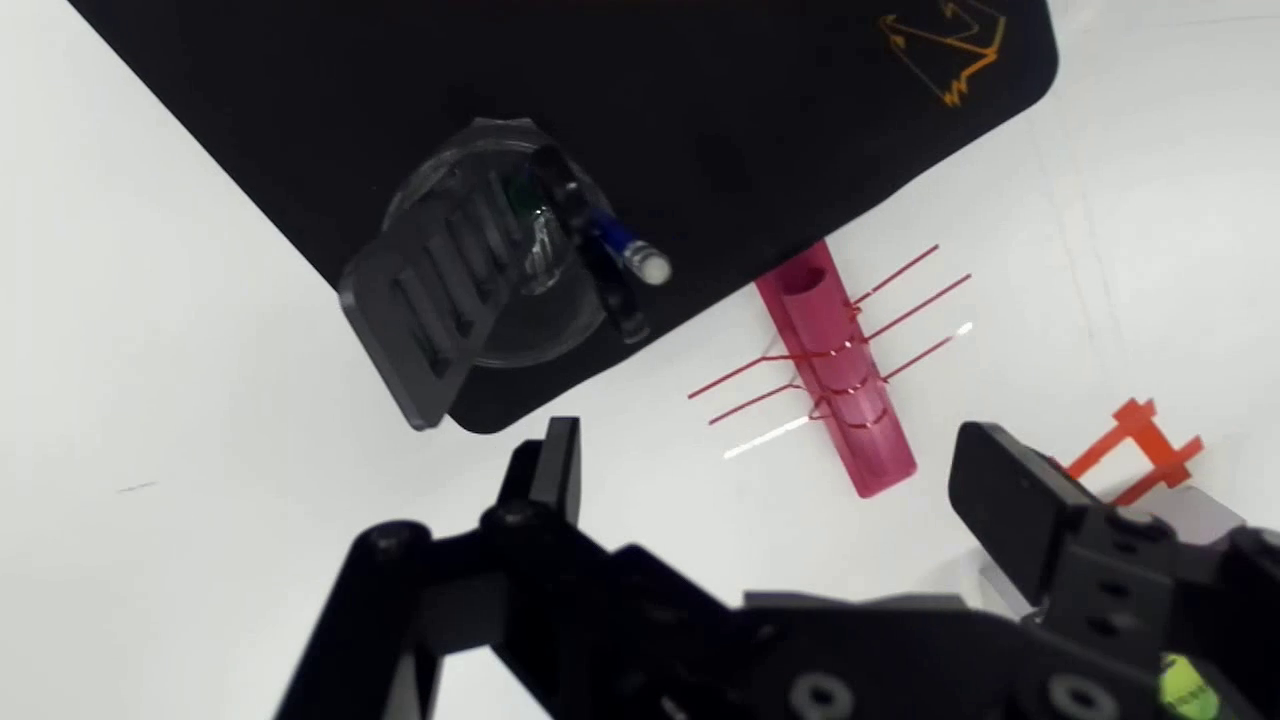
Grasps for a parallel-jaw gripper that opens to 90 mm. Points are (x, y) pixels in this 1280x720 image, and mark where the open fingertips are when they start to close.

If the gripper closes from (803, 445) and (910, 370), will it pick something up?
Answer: Yes

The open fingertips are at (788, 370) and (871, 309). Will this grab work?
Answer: Yes

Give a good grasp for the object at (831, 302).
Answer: [[792, 408], [897, 345]]

